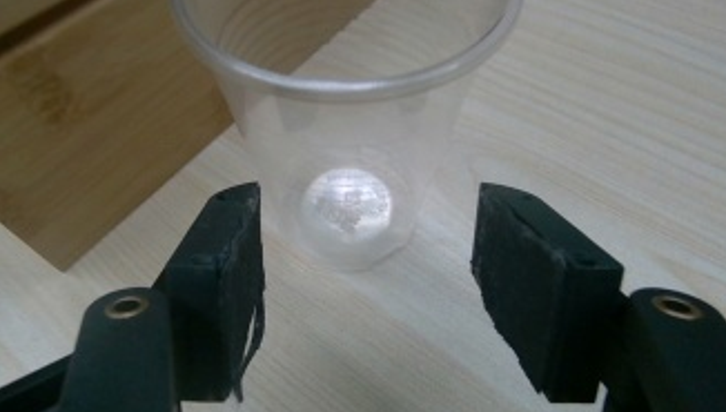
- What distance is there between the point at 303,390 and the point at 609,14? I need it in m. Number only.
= 0.219
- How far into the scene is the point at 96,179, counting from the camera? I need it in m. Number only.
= 0.148
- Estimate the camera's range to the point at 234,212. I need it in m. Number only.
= 0.086
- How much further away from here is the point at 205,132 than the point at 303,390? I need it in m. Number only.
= 0.040
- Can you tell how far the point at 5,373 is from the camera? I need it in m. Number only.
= 0.141
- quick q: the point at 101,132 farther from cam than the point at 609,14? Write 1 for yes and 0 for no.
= 0
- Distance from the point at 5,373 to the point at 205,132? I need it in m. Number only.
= 0.102
